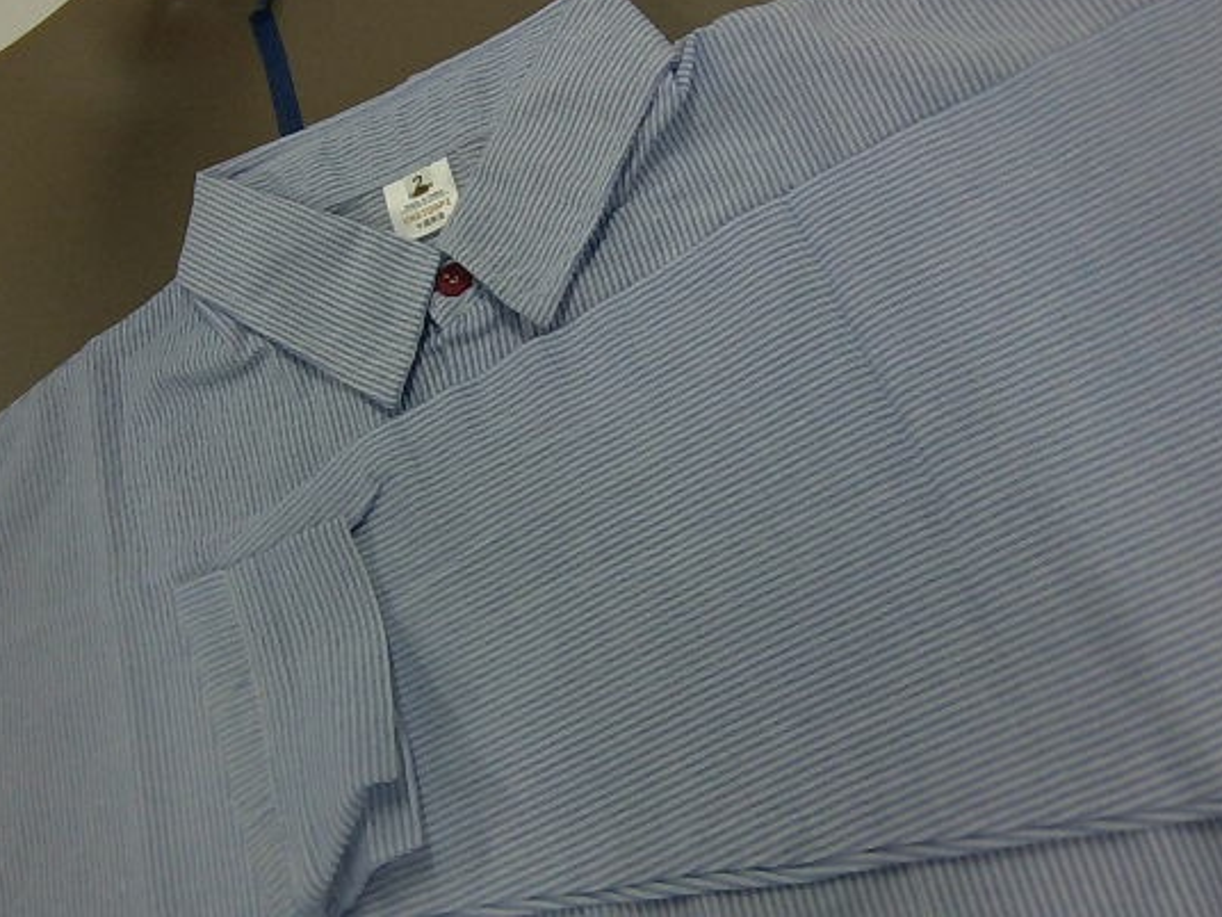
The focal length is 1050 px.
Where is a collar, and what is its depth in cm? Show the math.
Pixel: (555, 90)
Opposite edges: (240, 318), (647, 111)
Size in pixels = sqrt((647 - 240)**2 + (318 - 111)**2) = 457 px
Real size ~ 15.7 cm
Depth = focal length * real size / size in pixels = 1050 * 15.7 / 457 = 36.1 cm
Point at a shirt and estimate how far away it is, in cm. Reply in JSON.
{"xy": [19, 712], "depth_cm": 36.2}
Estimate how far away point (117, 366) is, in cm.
39.1
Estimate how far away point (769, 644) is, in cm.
28.2
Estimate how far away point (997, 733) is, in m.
0.255
